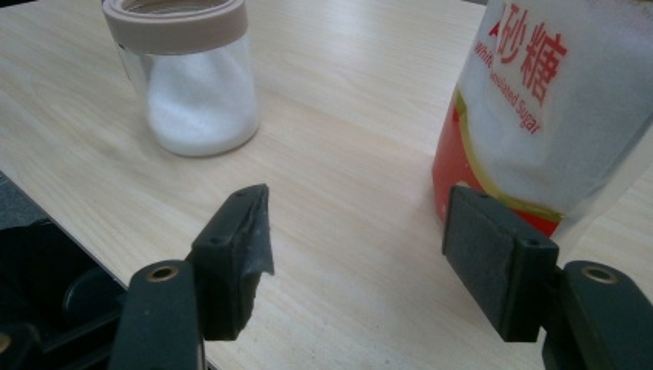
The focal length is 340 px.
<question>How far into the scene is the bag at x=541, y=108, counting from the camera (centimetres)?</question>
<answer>From the lens, the bag at x=541, y=108 is about 11.4 centimetres away.</answer>
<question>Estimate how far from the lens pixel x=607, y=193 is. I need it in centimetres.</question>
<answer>Measured from the camera, pixel x=607, y=193 is 10.9 centimetres away.</answer>
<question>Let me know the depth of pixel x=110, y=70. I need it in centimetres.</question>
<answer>The image puts pixel x=110, y=70 at a depth of 33.1 centimetres.</answer>
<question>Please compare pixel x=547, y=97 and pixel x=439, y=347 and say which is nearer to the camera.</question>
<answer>Of the two, pixel x=547, y=97 and pixel x=439, y=347, the one nearest the camera is pixel x=547, y=97.</answer>
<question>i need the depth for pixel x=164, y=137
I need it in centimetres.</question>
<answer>From where the picture was taken, pixel x=164, y=137 is about 23.1 centimetres away.</answer>
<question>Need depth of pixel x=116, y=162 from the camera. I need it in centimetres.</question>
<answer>Pixel x=116, y=162 has a depth from the camera of 23.4 centimetres.</answer>
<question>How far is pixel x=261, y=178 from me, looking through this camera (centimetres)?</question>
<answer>The estimated depth of pixel x=261, y=178 from the camera is 22.5 centimetres.</answer>
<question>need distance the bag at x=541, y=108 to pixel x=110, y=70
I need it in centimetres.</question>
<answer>The estimated distance from pixel x=110, y=70 to the bag at x=541, y=108 is 37.2 centimetres.</answer>
